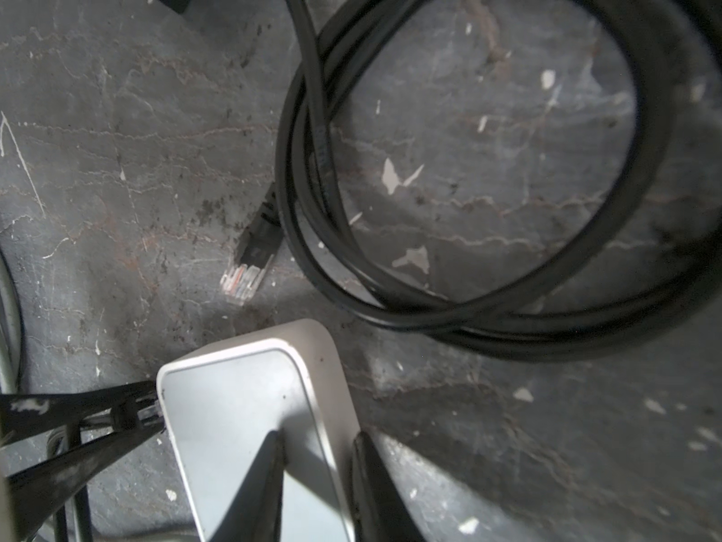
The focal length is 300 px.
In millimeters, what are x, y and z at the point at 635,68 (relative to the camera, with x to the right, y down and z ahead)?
(55, -38, 70)

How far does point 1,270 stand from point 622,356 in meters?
0.316

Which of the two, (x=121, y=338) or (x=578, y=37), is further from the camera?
(x=121, y=338)

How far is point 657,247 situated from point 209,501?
0.152 metres

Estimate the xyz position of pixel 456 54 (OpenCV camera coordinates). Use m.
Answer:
(0.025, -0.054, 0.086)

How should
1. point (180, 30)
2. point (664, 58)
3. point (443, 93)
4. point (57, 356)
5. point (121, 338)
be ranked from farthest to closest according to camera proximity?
1. point (57, 356)
2. point (121, 338)
3. point (180, 30)
4. point (443, 93)
5. point (664, 58)

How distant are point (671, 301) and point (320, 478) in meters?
0.093

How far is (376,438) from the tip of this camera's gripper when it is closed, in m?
0.023

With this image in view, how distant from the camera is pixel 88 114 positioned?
13.2 cm

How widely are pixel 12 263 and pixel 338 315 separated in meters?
0.235

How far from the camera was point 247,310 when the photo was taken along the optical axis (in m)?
0.117

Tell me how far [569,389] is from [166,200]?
155 mm

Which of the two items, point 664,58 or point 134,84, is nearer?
point 664,58

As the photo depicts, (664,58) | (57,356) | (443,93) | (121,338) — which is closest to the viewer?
(664,58)

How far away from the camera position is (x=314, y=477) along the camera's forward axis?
0.289 ft

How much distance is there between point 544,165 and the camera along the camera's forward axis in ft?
0.274

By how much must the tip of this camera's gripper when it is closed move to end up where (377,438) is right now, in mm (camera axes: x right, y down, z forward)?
(19, 3, 13)

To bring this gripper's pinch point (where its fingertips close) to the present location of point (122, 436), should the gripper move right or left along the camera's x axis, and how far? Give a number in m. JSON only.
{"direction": "left", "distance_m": 0.085}

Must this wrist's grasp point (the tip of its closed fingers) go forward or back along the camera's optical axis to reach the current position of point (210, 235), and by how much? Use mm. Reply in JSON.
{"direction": "forward", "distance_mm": 25}

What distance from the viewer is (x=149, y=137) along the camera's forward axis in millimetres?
122

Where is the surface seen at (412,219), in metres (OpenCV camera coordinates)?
(0.015, -0.014, 0.094)

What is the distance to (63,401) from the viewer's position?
10.0 cm

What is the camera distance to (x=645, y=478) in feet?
0.282

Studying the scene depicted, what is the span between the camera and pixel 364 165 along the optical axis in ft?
0.317

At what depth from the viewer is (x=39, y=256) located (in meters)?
0.160

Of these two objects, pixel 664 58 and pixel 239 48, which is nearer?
pixel 664 58

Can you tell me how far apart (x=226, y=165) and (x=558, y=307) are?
0.116 m
